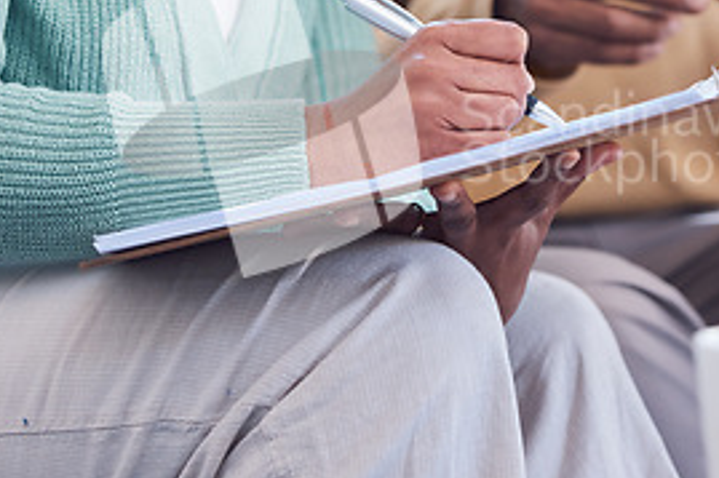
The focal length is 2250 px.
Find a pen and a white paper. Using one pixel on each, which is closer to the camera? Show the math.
Pen: at (407, 28), depth ≈ 107.2 cm
White paper: at (399, 177), depth ≈ 95.5 cm
Comparison: 95.5 < 107.2
Answer: white paper
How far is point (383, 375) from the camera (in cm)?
97.7
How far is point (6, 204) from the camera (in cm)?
102.1
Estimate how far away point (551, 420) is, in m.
1.09
